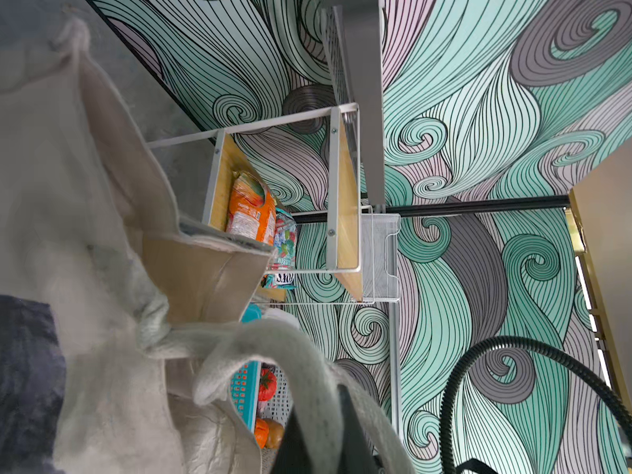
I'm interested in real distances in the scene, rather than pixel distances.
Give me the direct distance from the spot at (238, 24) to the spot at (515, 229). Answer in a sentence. The actual distance between the spot at (238, 24) and the spot at (515, 229) is close to 92.5 centimeters.
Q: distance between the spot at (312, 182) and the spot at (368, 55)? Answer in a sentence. The 3D distance between the spot at (312, 182) and the spot at (368, 55) comes to 56.2 centimeters.
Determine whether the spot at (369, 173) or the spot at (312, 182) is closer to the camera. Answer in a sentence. Comparing how far the spot at (369, 173) and the spot at (312, 182) are from the camera, the nearer is the spot at (369, 173).
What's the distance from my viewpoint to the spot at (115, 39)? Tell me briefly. The spot at (115, 39) sits 41.7 centimeters from the camera.
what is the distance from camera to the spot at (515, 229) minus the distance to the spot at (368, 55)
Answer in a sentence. Taking the spot at (368, 55) as the reference, the spot at (515, 229) is farther away by 55.9 centimeters.
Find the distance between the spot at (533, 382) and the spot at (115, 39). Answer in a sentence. Measured in 3D, the distance from the spot at (533, 382) to the spot at (115, 39) is 116.8 centimeters.
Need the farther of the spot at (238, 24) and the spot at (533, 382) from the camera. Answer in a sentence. Comparing how far the spot at (238, 24) and the spot at (533, 382) are from the camera, the farther is the spot at (533, 382).
